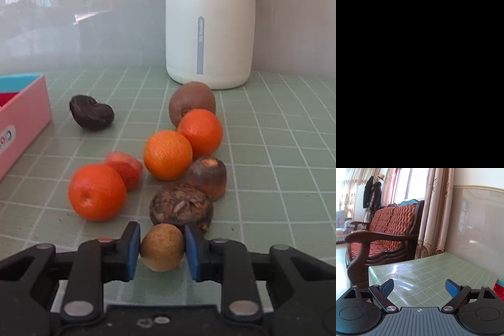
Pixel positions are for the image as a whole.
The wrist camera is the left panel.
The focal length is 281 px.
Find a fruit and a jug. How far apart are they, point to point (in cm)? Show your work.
Fruit: at (166, 154), depth ≈ 20.5 cm
Jug: at (208, 0), depth ≈ 30.0 cm
Offset in the image plane ≈ 20.0 cm
Depth offset = 30.0 - 20.5 = 9.5 cm
Distance = √(offset in the image plane² + depth offset²) = √(20.0² + 9.5²) = 22.1 cm
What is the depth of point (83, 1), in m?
0.426
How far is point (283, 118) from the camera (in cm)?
30.3
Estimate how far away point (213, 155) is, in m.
0.250
